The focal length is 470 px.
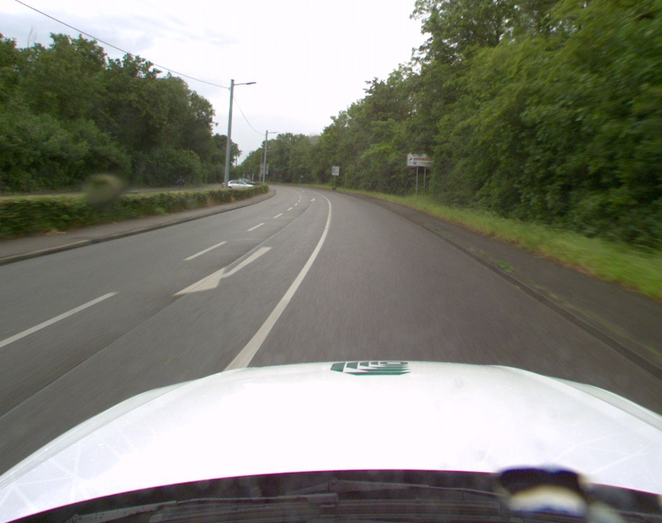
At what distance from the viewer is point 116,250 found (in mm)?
11421

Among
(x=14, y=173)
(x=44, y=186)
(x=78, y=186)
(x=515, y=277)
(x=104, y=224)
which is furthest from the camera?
(x=78, y=186)

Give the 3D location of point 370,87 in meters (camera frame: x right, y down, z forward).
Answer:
(4.56, -19.38, 51.08)

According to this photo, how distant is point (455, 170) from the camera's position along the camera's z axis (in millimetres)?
23846

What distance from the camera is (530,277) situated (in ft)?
23.3

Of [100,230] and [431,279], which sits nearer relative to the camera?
[431,279]

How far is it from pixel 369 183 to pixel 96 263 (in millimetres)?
55169

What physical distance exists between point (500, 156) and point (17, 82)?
43675 millimetres

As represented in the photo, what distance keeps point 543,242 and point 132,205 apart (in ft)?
48.1

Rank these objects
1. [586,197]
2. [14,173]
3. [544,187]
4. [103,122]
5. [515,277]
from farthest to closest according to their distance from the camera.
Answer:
[103,122], [14,173], [544,187], [586,197], [515,277]

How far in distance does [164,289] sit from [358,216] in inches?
604

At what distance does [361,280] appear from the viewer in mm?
7674

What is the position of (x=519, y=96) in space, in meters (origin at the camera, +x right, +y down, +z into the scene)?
(5.52, -4.71, 12.89)

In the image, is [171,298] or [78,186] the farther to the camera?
[78,186]

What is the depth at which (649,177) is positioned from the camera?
9.40 m

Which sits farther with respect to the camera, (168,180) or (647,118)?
(168,180)

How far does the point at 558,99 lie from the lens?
37.3 ft

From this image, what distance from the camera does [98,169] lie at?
170ft

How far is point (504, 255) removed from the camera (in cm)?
899

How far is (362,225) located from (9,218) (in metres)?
10.5

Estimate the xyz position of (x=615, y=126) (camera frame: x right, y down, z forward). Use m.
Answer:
(5.61, -2.59, 8.63)

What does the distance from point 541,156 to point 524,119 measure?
118 cm

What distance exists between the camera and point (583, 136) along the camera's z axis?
1103 centimetres
